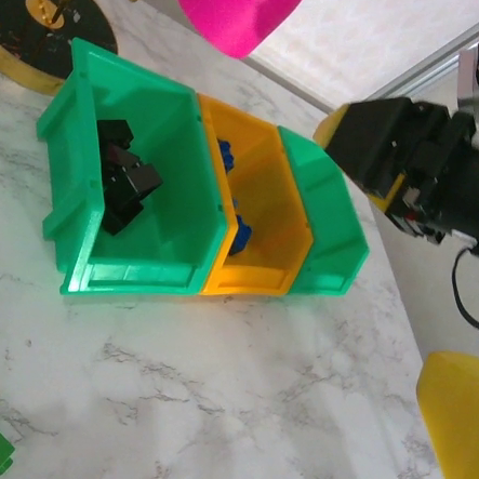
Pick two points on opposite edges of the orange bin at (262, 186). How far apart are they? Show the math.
Real size ≈ 18.2 cm
Endpoints: (254, 117), (257, 293)
Size in pixels = √((257 − 254)² + (293 − 117)²) = 176 px
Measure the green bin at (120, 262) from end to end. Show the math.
Real size ≈ 18.3 cm
Endpoints: (124, 60), (139, 293)
Size in pixels = √((139 − 124)² + (293 − 60)²) = 233 px
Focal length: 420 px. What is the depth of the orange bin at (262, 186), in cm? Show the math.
Depth = focal length × real size / size in pixels = 420 × 18.2 / 176 = 43.4 cm
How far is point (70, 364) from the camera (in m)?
0.293
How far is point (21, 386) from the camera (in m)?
0.266
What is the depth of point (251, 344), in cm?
42.0
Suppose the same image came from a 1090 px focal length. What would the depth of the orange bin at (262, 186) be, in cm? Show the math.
Depth = focal length × real size / size in pixels = 1090 × 18.2 / 176 = 112.7 cm
